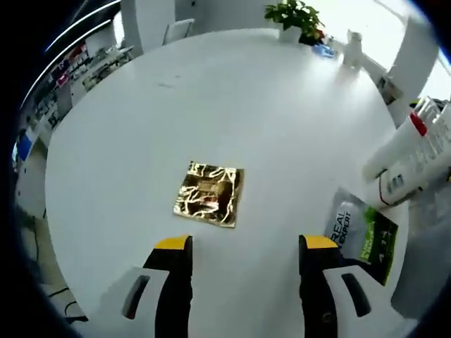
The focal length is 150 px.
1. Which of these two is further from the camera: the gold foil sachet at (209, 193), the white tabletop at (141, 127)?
the white tabletop
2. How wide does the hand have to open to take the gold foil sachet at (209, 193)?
around 6.4 cm
